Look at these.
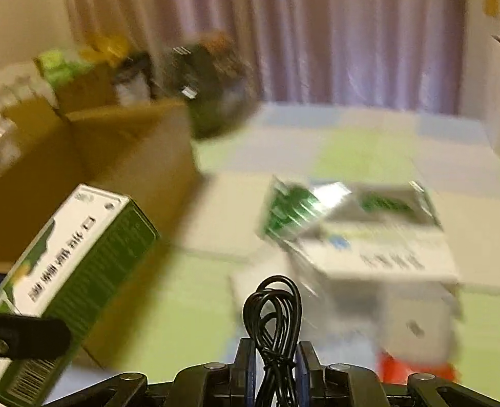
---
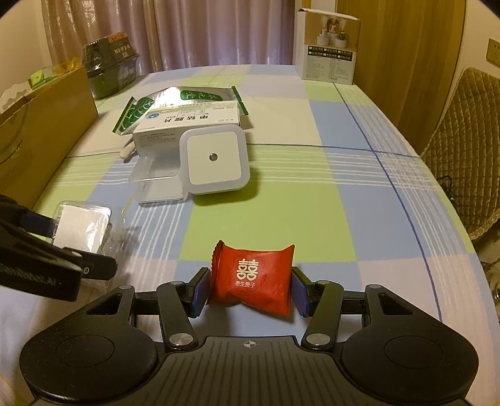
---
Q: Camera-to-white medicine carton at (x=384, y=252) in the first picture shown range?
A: 326 mm
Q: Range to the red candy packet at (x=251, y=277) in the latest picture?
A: 130 mm
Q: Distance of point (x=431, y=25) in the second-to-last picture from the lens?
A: 1278 mm
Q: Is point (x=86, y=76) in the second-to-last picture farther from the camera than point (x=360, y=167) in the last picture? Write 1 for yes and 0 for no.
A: 1
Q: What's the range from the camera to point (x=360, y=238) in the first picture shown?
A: 346 mm
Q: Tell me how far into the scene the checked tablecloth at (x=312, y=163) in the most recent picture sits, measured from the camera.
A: 268 mm
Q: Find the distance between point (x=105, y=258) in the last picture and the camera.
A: 139 mm
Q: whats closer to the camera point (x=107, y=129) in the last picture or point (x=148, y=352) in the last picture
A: point (x=148, y=352) in the last picture
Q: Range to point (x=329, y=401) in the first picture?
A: 84 mm
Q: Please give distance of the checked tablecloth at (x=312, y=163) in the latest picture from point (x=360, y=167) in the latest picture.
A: 61 mm
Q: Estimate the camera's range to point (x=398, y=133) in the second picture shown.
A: 326 mm
